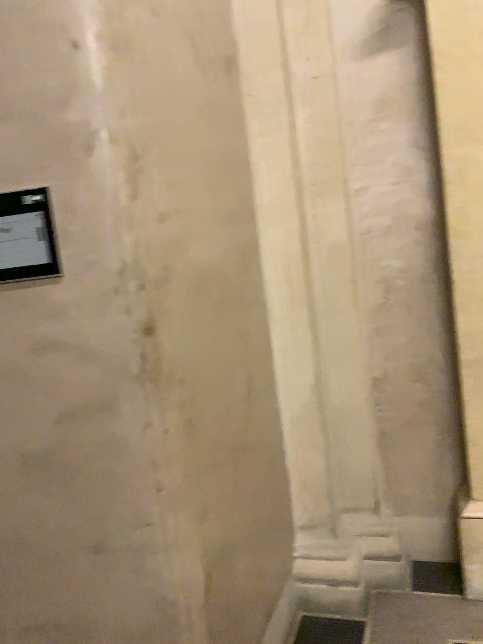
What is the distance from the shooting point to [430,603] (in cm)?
220

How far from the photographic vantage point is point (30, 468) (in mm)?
1331

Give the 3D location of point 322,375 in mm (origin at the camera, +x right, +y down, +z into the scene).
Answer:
(359, 264, 2359)

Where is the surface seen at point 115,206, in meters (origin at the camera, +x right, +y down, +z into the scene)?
(-0.29, -0.25, 1.25)

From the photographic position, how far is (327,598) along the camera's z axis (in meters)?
2.20

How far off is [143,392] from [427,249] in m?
1.56

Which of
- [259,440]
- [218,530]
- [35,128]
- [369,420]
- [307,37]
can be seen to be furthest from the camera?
[369,420]

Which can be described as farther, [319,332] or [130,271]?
[319,332]

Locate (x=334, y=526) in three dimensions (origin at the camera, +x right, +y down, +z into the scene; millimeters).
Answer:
(419, 938, 2383)

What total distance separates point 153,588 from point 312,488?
1.10 metres

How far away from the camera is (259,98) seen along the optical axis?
6.97 feet

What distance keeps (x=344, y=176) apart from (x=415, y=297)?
24.7 inches

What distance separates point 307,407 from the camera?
226 cm

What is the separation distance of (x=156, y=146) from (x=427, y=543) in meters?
2.15

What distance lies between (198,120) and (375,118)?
3.09 ft

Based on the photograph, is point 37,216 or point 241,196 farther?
point 241,196

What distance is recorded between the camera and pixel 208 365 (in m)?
1.70

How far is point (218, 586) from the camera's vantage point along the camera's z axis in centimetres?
159

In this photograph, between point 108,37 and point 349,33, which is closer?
point 108,37

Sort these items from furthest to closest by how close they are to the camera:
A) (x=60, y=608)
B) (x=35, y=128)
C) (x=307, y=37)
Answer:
(x=307, y=37), (x=60, y=608), (x=35, y=128)

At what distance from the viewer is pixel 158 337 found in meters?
1.39

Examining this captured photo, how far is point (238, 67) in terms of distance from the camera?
2127 mm

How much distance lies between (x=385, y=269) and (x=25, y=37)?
5.62 feet
